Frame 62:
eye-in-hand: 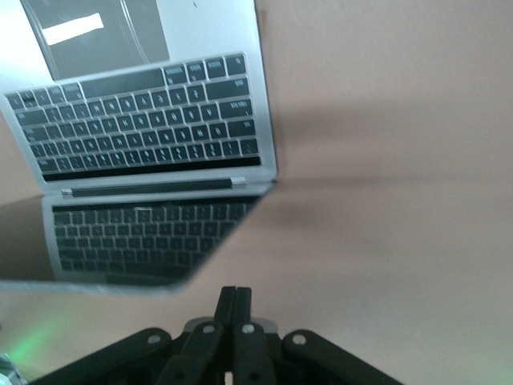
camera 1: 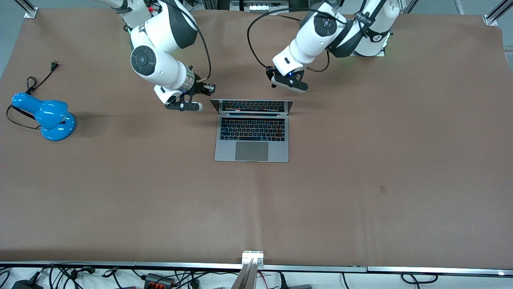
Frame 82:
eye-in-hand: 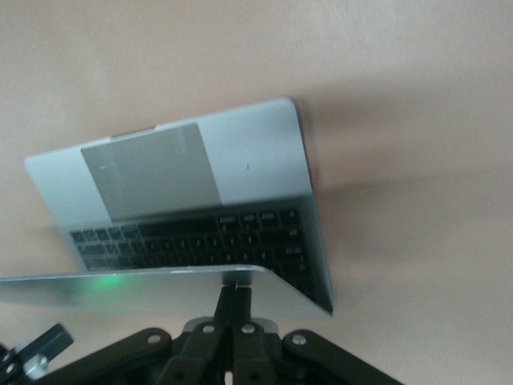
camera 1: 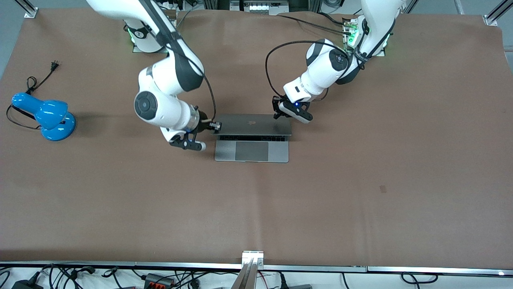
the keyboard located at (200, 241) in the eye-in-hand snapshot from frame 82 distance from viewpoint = 31.3 cm
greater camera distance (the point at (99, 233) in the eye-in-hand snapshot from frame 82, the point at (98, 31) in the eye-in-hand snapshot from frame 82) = The point at (99, 233) in the eye-in-hand snapshot from frame 82
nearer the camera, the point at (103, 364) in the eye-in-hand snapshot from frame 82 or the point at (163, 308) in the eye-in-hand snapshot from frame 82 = The point at (103, 364) in the eye-in-hand snapshot from frame 82
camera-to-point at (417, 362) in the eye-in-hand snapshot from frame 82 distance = 30.7 cm
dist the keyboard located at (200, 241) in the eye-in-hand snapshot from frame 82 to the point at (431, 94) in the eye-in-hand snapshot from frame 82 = 23.6 cm
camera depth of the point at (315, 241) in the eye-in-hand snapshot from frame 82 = 27.7 cm
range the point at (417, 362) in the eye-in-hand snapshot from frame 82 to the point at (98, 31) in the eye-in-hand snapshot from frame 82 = 42.9 cm
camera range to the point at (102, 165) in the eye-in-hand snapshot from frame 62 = 34.8 cm
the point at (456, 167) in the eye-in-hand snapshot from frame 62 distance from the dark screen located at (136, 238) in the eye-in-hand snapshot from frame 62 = 27.0 cm
